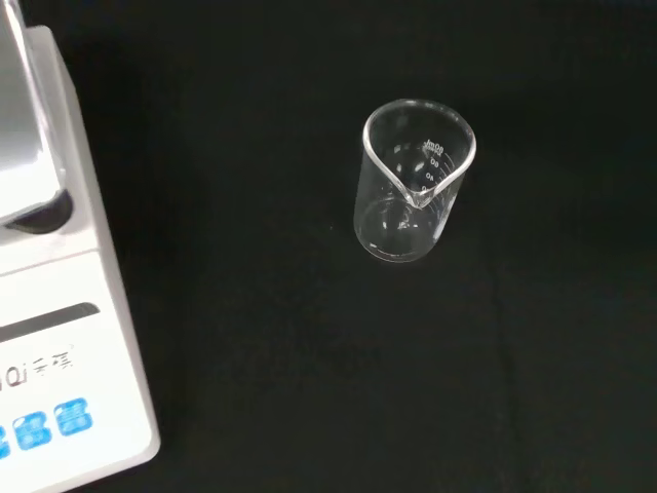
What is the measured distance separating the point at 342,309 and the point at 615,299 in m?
0.150

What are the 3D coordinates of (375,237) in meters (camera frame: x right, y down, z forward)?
(0.023, -0.005, 0.335)

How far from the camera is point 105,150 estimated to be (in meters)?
0.374

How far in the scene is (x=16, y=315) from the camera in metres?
0.258

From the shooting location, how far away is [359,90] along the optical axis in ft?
1.355

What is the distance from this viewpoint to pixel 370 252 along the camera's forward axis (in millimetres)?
349

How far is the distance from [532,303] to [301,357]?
12.8cm

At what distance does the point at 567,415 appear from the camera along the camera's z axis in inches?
12.18

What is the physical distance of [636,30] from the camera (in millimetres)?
462

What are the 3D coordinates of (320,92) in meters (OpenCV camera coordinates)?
(-0.007, -0.101, 0.410)

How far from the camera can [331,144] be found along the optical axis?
388 mm

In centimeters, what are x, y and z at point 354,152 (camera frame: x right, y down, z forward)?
(1.4, -5.9, 38.6)

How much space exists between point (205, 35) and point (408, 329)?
0.248 metres

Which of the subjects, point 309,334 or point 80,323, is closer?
point 80,323

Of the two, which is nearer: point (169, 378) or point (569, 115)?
point (169, 378)

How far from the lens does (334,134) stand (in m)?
0.393

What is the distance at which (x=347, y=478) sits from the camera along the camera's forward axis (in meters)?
0.288

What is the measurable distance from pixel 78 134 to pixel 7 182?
0.177 ft

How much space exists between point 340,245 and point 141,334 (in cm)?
11.5

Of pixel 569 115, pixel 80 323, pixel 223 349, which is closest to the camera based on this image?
pixel 80 323

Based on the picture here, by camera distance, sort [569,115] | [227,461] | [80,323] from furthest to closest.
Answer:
[569,115]
[227,461]
[80,323]
